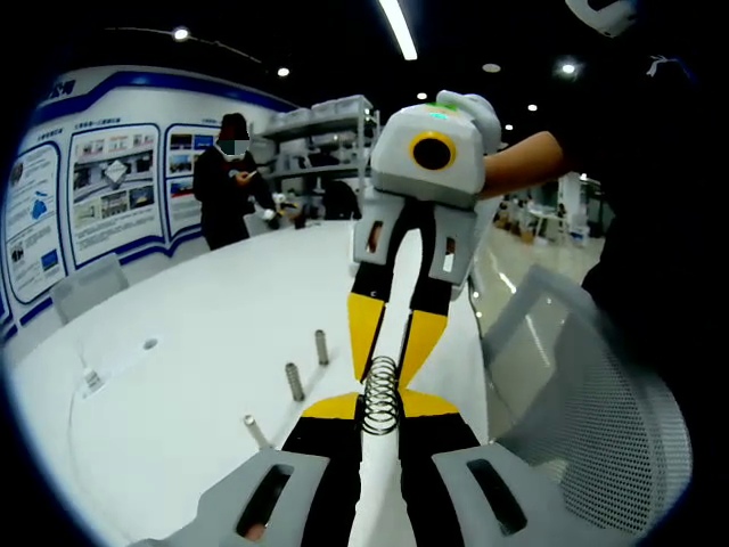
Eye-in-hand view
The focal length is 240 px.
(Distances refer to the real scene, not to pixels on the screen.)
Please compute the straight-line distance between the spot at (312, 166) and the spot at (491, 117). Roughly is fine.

247 centimeters

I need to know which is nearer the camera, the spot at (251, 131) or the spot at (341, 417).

the spot at (341, 417)

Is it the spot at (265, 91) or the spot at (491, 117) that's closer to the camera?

the spot at (491, 117)

